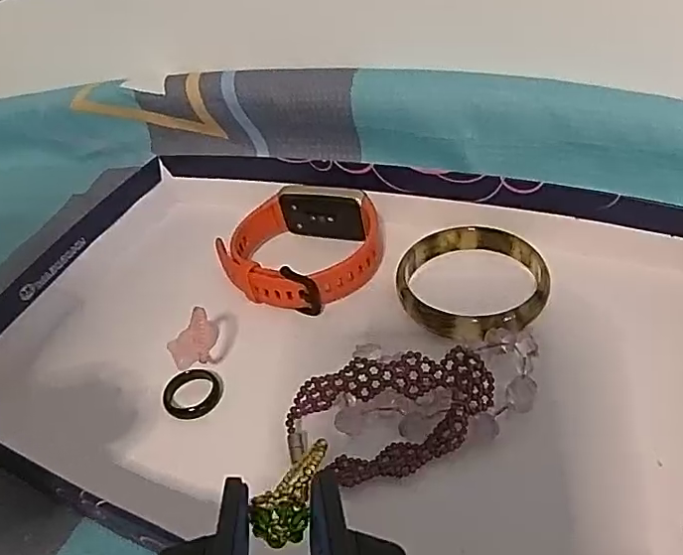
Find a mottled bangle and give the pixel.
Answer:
[473,282]

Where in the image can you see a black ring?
(193,396)

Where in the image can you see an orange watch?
(307, 255)

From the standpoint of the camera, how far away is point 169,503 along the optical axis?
7.22 inches

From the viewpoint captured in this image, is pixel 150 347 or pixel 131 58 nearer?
pixel 150 347

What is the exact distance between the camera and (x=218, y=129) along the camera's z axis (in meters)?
0.395

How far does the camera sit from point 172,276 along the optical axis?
281 millimetres

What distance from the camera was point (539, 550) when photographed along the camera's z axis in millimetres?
154

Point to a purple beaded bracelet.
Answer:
(396, 414)

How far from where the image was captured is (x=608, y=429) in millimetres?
182

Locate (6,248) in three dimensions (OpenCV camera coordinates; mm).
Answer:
(-210, -23, 343)

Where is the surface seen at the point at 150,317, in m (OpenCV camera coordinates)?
(-0.084, 0.017, 0.260)

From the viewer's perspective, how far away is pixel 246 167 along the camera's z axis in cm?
30.7

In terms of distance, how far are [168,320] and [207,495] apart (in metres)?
0.095

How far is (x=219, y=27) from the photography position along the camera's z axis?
1.210 ft

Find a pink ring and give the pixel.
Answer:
[200,340]

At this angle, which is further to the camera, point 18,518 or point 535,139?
point 535,139

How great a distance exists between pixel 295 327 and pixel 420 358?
63 mm

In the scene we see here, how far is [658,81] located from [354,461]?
241mm

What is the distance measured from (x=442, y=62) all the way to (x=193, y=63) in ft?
0.572

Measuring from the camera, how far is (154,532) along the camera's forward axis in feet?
0.489
